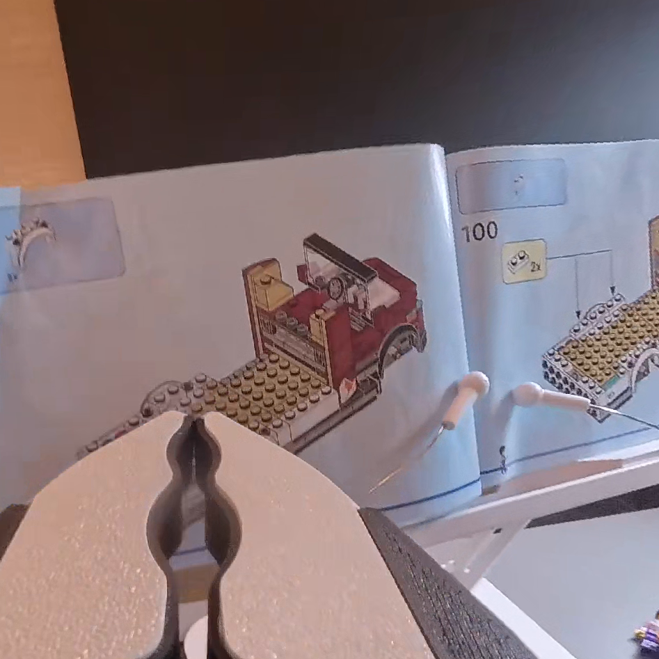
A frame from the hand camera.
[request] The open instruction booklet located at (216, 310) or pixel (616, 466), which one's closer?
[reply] The open instruction booklet located at (216, 310).
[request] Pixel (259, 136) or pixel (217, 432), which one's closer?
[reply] Pixel (217, 432).
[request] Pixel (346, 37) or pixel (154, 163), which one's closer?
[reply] Pixel (154, 163).
